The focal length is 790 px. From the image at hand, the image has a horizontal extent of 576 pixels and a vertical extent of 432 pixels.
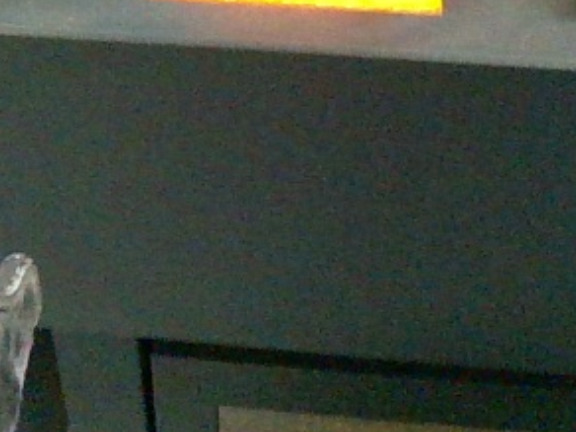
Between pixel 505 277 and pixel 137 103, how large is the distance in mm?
95

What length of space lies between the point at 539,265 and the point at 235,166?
74 mm

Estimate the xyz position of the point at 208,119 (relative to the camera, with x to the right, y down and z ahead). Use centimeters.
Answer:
(-1.8, -2.1, 17.2)

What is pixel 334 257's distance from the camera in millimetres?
190

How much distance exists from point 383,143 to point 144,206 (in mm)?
58

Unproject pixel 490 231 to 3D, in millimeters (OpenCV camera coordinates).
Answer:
(46, 3, 182)

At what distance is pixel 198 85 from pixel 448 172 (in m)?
0.058

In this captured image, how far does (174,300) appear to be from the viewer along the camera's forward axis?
20.1cm

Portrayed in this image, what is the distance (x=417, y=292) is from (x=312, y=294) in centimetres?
2.5

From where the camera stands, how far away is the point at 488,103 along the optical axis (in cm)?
16.5

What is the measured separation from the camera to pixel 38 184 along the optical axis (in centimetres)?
18.4

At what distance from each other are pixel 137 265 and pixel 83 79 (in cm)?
5.0

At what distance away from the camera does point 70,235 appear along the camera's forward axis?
19.2 cm

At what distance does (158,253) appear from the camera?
19.3 cm

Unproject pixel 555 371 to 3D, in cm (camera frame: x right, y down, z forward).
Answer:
(6.7, 3.8, 20.2)

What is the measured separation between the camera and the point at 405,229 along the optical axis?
18.4cm

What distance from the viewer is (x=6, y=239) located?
19.3 centimetres

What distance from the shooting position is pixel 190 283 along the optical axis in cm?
19.8
